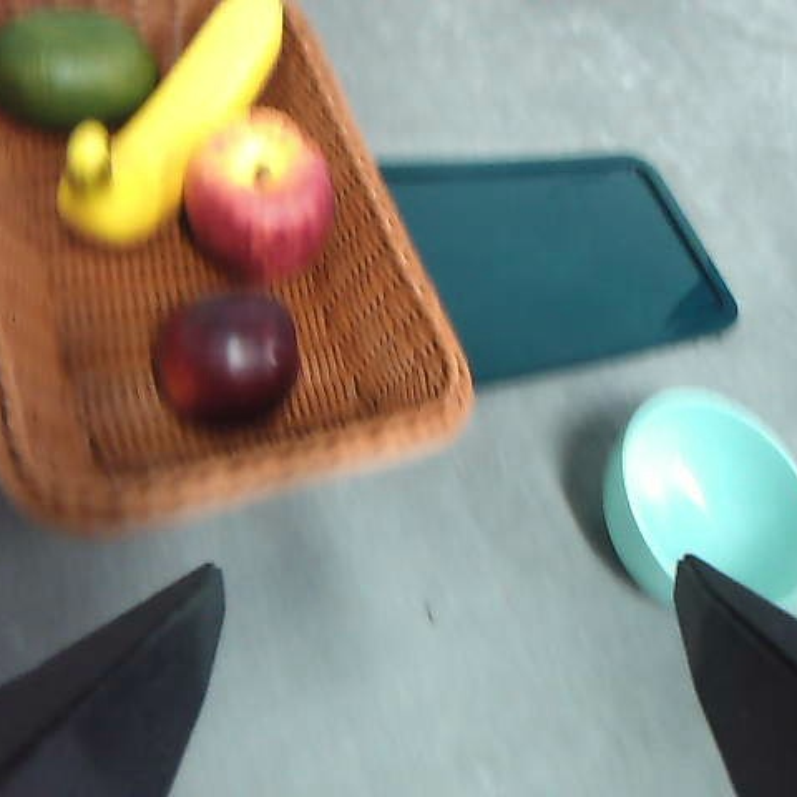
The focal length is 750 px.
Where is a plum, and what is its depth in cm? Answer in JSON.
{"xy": [226, 356], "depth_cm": 31.9}
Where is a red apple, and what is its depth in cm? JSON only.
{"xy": [259, 195], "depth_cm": 35.0}
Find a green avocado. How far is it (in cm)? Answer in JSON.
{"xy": [67, 68], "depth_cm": 36.8}
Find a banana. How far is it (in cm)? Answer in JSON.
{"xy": [176, 125], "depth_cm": 36.9}
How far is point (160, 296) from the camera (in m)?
0.38
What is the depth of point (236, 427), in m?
0.35
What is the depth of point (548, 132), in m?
0.58
